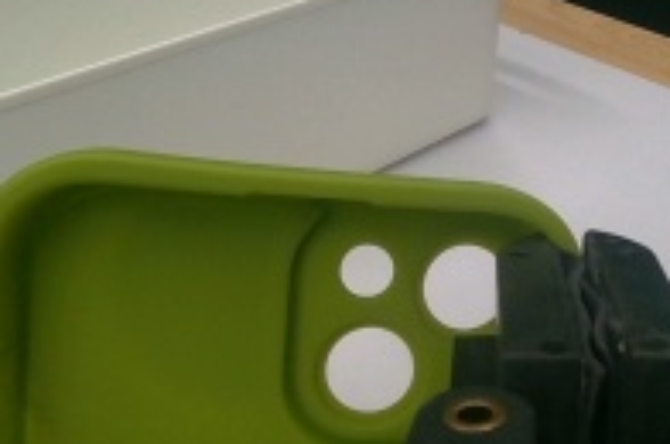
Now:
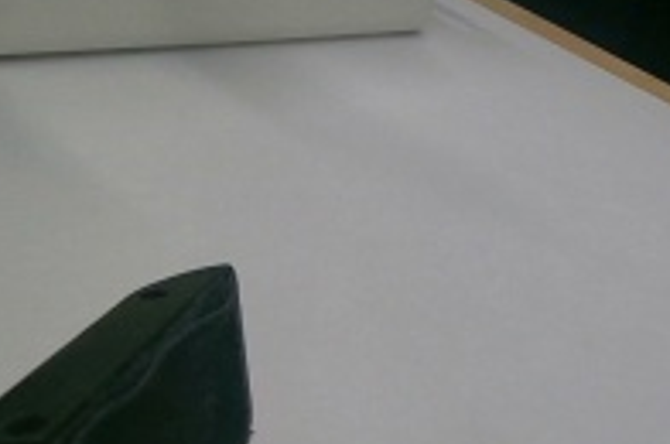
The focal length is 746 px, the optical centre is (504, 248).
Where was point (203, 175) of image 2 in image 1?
out of view
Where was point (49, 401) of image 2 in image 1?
on the gripper
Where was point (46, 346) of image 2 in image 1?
out of view
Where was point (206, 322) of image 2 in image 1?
on the gripper
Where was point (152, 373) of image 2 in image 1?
on the gripper
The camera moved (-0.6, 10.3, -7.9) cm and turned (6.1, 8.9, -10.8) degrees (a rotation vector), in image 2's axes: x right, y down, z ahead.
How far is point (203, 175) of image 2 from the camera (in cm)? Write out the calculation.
Same point in image 1: out of view, so can't triangulate
Depth ≈ 28.0 cm
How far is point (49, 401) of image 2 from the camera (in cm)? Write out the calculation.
Same point in image 1: it moves with the camera, so can't triangulate
Depth ≈ 6.3 cm
